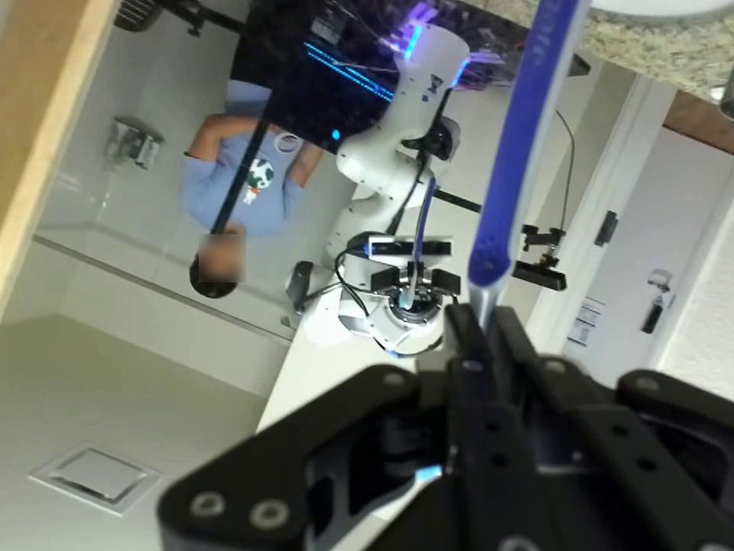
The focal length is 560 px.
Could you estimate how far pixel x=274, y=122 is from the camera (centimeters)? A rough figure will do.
187
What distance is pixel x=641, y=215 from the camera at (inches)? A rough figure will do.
93
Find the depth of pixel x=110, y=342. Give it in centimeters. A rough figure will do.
397
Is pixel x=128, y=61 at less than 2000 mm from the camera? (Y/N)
N
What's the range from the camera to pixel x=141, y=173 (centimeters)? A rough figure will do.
384
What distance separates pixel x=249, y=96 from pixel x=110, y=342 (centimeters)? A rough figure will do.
266
